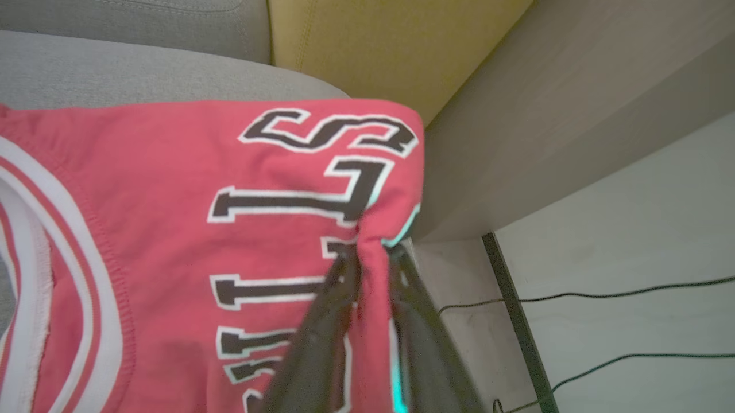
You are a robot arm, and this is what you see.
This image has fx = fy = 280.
[request] how far is it point (122, 258) to the jersey at (144, 201)
Write "null" for anything that's not in the picture.
[reply] approx. 0.028 m
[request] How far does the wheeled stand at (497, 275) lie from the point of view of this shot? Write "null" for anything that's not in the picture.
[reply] null
[request] i need the depth for point (103, 61)
[reply] approx. 0.236 m
